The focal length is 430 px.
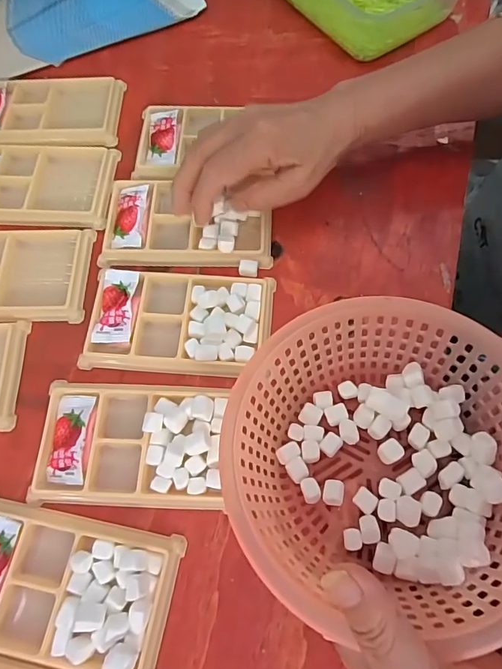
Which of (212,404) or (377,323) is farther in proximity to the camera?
(212,404)

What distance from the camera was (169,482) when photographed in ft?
0.926

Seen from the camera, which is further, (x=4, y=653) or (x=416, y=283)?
(x=416, y=283)

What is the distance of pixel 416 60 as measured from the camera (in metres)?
0.299

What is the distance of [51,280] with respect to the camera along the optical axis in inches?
13.45

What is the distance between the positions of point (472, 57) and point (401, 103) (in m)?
0.056

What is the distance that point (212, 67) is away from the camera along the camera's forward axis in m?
0.403

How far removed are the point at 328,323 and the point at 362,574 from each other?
135 millimetres

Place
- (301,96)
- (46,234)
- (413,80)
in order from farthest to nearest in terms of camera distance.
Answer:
(301,96)
(46,234)
(413,80)

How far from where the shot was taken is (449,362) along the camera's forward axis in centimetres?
26.1

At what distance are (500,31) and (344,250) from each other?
181 millimetres

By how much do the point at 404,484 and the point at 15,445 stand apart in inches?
10.19

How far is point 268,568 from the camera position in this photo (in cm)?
20.1

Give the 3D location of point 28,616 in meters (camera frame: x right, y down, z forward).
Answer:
(-0.132, 0.167, 0.269)

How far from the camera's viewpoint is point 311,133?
28.2cm

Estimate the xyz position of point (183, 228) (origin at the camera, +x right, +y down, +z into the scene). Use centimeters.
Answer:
(-5.4, -8.9, 34.7)

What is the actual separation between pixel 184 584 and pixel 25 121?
0.407 meters

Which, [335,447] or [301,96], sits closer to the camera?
[335,447]

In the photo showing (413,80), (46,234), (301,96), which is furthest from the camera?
(301,96)

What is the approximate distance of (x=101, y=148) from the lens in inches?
14.54

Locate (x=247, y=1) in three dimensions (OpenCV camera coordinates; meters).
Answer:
(-0.002, -0.352, 0.431)

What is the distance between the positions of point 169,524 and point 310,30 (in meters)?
0.463

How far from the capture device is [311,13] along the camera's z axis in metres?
0.406
